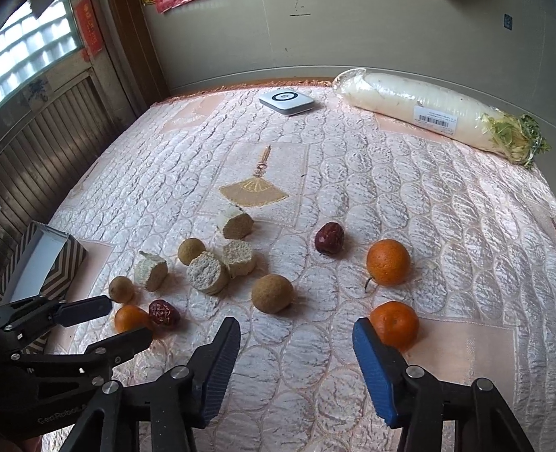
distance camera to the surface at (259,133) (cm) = 33.5
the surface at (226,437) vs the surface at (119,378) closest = surface at (226,437)
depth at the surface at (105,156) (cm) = 43.3
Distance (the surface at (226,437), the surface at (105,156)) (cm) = 55.3
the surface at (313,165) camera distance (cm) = 26.9
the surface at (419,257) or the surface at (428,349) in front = surface at (428,349)
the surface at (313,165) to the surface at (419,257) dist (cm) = 15.0
